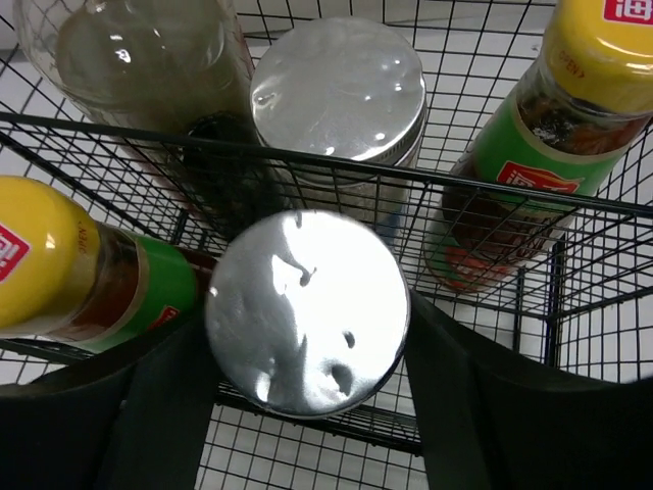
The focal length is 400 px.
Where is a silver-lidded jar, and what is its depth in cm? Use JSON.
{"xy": [309, 300], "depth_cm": 11.0}
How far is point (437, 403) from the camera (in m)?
0.102
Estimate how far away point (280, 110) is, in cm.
12.8
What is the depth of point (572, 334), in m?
0.266
